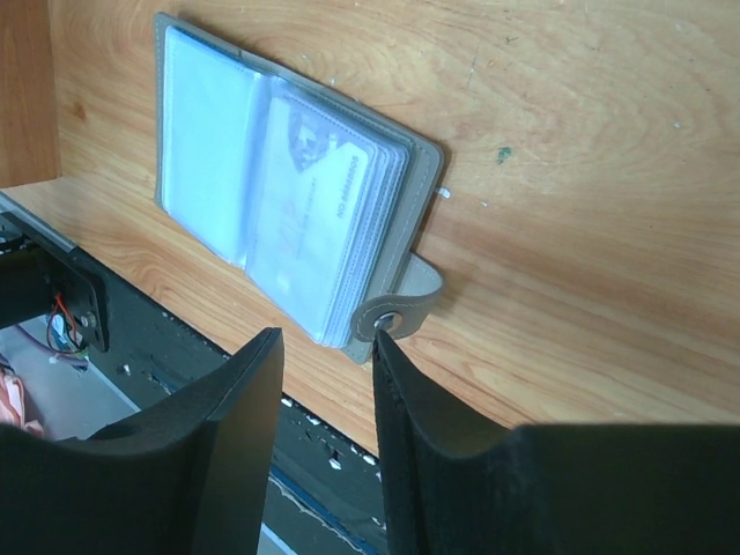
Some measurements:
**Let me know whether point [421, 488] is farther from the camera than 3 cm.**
Yes.

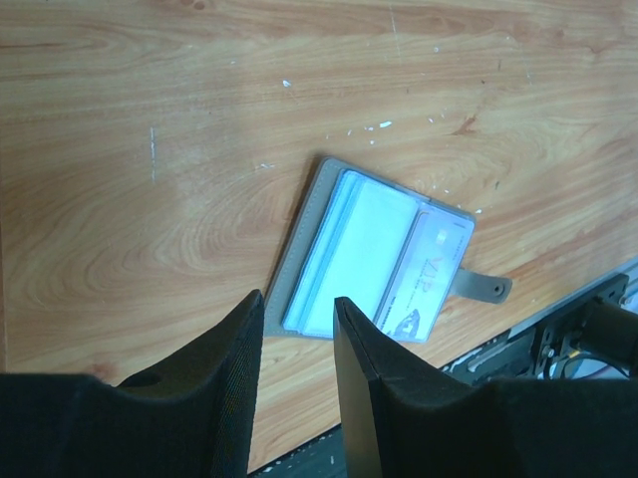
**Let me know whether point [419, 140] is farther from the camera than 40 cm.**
No.

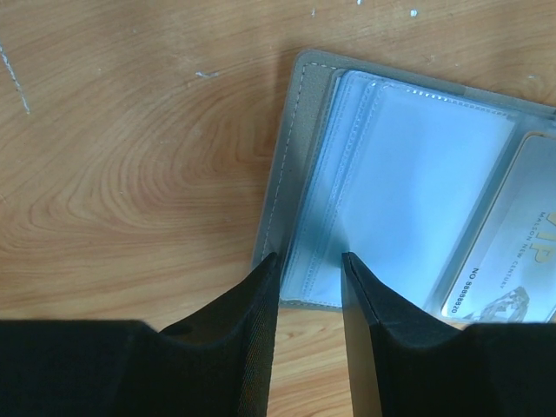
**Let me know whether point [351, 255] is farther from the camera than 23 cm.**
No.

